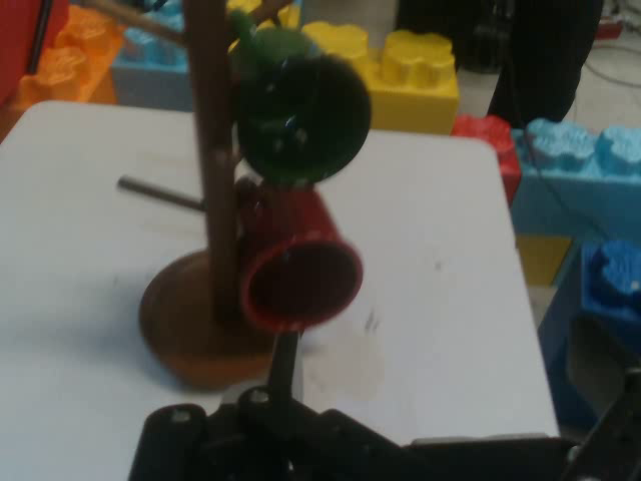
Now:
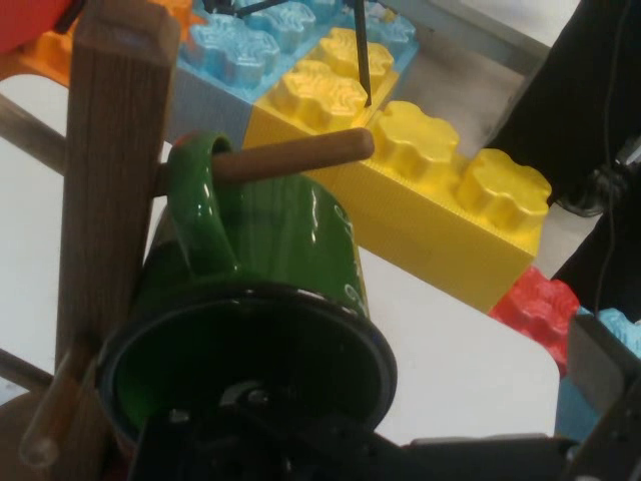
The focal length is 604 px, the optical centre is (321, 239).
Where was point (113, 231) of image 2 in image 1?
[216, 71]
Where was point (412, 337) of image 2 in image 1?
[387, 165]
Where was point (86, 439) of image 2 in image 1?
[228, 227]
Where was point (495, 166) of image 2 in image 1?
[402, 43]
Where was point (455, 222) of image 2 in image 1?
[390, 98]
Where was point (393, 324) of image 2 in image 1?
[371, 162]
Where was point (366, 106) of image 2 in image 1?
hidden
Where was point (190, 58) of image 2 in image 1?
[134, 56]
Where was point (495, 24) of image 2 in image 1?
out of view
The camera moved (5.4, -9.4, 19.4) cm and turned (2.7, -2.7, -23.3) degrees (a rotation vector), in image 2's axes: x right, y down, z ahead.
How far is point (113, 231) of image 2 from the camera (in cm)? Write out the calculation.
In image 1: (216, 71)
Lens distortion: small
Corrected for the turn = (216, 71) rotated by (-2.7, 2.7, 23.3) degrees = (313, 80)
Shift in x = 313 - 113 = 200 px
Pixels from centre = 313 - 321 = -8 px
Depth = (focal length · move right - pixels from centre · move ahead) / shift = (604 · 5.4 - (-8) · 19.4) / 200 = (3261.6 - (-155.2)) / 200 = 3416.8 / 200 = 17.1 cm
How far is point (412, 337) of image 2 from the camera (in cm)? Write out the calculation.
In image 1: (387, 165)
Lens distortion: small
Corrected for the turn = (387, 165) rotated by (-2.7, 2.7, 23.3) degrees = (433, 230)
Shift in y = 230 - 337 = -107 px
Pixels from centre = 230 - 239 = -9 px
Depth = (focal length · move down - pixels from centre · move ahead) / shift = (604 · (-9.4) - (-9) · 19.4) / (-107) = (-5677.6 - (-174.6)) / (-107) = -5503 / (-107) = 51.4 cm
